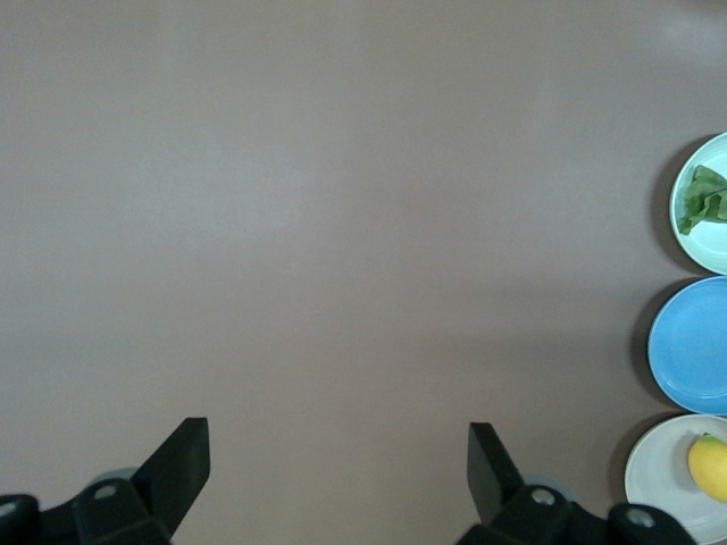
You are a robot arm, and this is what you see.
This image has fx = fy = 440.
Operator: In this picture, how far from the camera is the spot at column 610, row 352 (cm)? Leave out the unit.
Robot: 63.2
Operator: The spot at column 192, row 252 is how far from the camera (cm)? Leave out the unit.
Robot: 63.0
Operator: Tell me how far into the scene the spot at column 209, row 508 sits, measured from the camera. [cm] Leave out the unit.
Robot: 66.4
